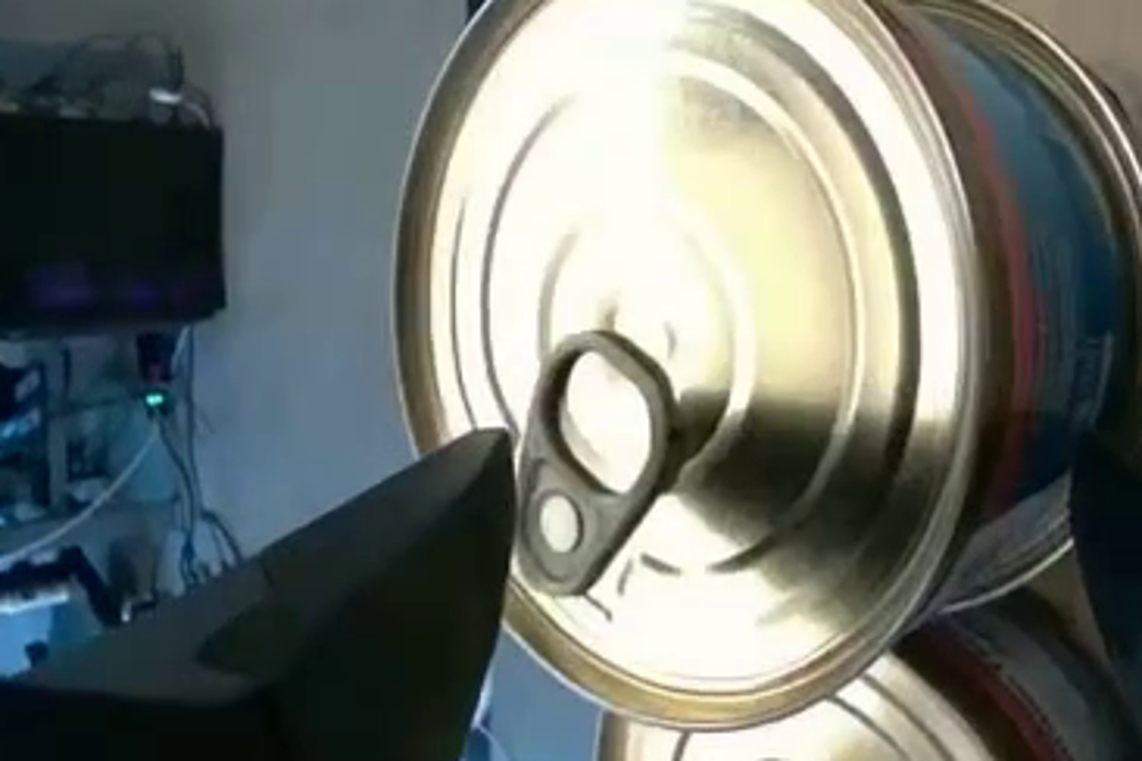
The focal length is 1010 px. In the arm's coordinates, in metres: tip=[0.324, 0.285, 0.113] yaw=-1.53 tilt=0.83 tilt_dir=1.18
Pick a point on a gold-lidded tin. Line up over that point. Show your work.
Gold-lidded tin: at (706, 329)
Where the gripper would land: (806, 480)
Offset right in the image: about -0.002 m
Offset up in the image: about 0.017 m
Image right, in the arm's axes = (cos(yaw), sin(yaw)) = (cos(-1.53), sin(-1.53)) = (0.041, -0.999)
Image up, in the arm's axes = (-sin(yaw), cos(yaw)) = (0.999, 0.041)
Move = offset right * image right + offset up * image up = -0.002 * (0.041, -0.999) + 0.017 * (0.999, 0.041) = (0.017, 0.003) m
Goal = tip + move = (0.324, 0.285) + (0.017, 0.003) = (0.341, 0.288) m
Distance to move = sqrt(0.017^2 + 0.003^2) = 0.017 m
Lined up before the move (within 0.02 m)? 0.017 < 0.02, so yes
